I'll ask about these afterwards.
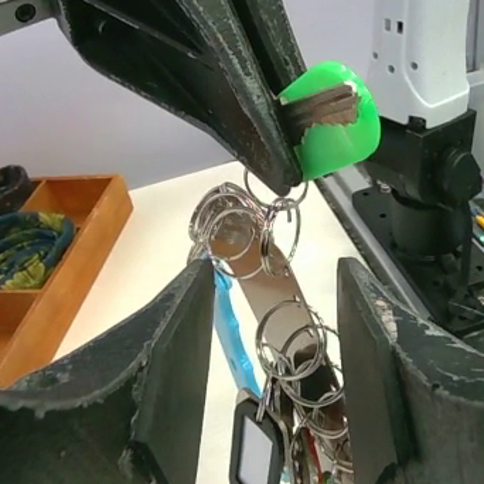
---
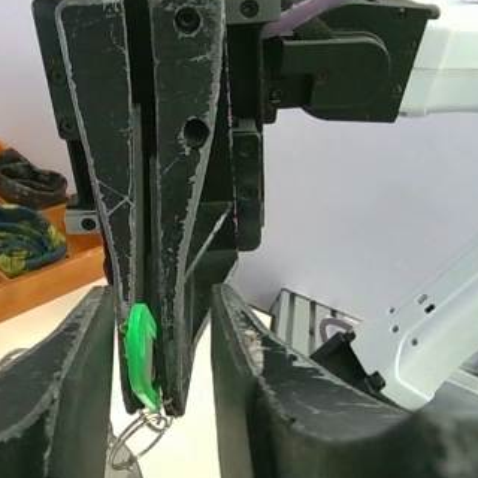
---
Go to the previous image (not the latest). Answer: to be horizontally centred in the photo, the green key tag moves left.
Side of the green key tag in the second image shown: left.
